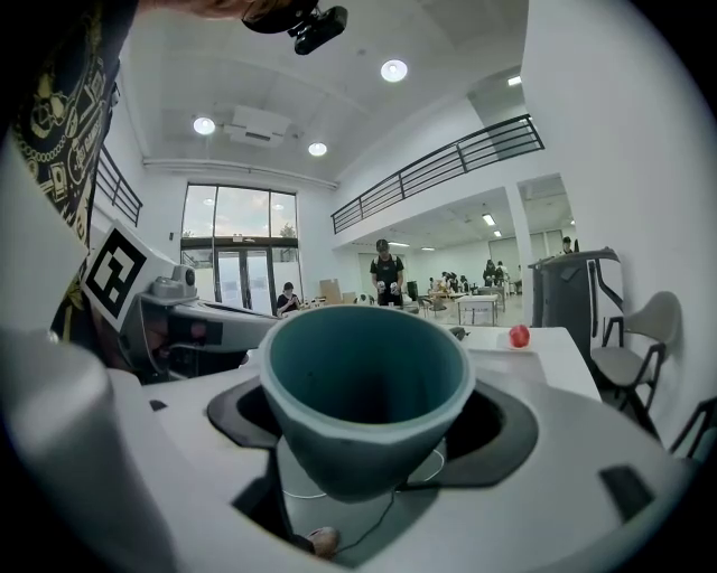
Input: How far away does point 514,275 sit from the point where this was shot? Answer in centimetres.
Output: 471
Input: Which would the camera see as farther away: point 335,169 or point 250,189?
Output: point 335,169
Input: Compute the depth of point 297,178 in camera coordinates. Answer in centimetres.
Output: 503
